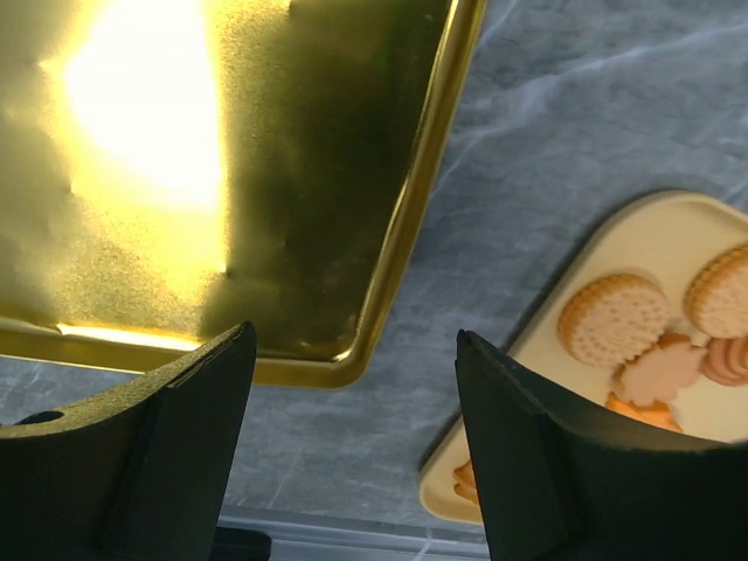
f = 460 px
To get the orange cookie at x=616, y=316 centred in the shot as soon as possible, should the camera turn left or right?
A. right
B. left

A. right

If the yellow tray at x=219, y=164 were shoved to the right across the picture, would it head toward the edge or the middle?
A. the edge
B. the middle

B. the middle

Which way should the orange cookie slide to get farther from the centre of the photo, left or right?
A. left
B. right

B. right

